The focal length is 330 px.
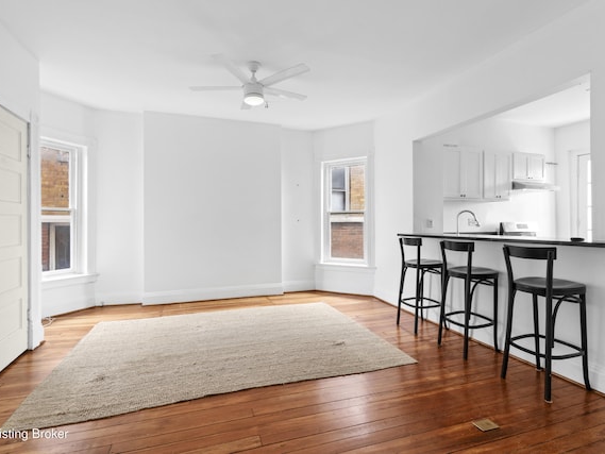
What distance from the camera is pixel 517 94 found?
118 inches

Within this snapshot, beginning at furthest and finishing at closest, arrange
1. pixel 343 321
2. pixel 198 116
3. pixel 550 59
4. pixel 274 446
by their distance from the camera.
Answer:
1. pixel 198 116
2. pixel 343 321
3. pixel 550 59
4. pixel 274 446

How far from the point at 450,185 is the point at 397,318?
7.18 feet

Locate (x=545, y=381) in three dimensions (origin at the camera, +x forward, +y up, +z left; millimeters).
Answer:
(2296, -1037, -1635)

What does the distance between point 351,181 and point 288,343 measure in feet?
10.8

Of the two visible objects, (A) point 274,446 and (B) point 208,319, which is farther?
(B) point 208,319

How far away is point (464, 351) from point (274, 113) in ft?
12.7

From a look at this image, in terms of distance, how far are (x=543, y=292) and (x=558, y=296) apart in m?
0.13

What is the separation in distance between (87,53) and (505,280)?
453 centimetres

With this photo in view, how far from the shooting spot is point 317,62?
133 inches

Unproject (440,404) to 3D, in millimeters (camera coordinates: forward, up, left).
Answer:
(2262, -1191, -924)

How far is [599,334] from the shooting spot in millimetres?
2427

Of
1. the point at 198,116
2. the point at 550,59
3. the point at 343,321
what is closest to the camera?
the point at 550,59

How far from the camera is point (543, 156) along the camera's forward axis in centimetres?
562

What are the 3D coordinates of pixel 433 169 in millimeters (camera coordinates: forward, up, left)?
(4674, 797, -1807)

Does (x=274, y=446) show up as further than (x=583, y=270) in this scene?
No

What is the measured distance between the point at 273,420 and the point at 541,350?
2.35 metres

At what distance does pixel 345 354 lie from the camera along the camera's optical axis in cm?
305

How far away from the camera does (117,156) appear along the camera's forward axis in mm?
4821

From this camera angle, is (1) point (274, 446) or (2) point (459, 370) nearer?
(1) point (274, 446)

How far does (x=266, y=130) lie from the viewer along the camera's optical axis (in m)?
5.45

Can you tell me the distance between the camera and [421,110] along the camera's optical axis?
429cm

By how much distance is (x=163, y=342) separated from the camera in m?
3.29
